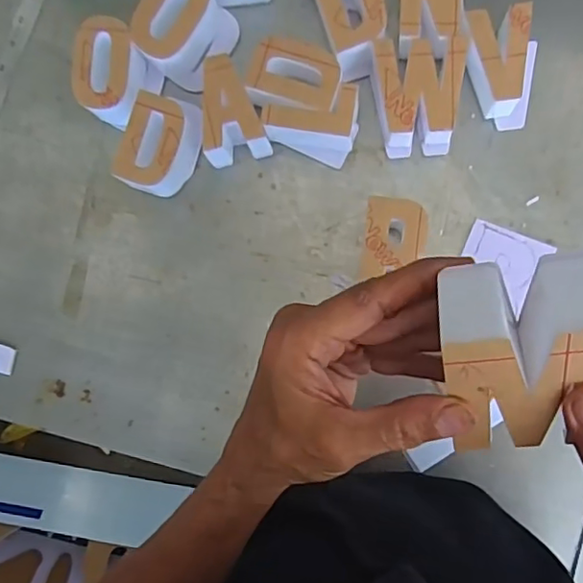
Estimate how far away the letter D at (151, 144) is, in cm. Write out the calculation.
Edge pixels: (176, 99), (145, 192)
True size ≈ 9.3 cm
Size in pixels = sqrt((176 - 145)^2 + (192 - 99)^2) = 98 px
Focal length ≈ 580 px
Depth = focal length * true size / size in pixels = 580 * 9.3 / 98 = 55.0 cm
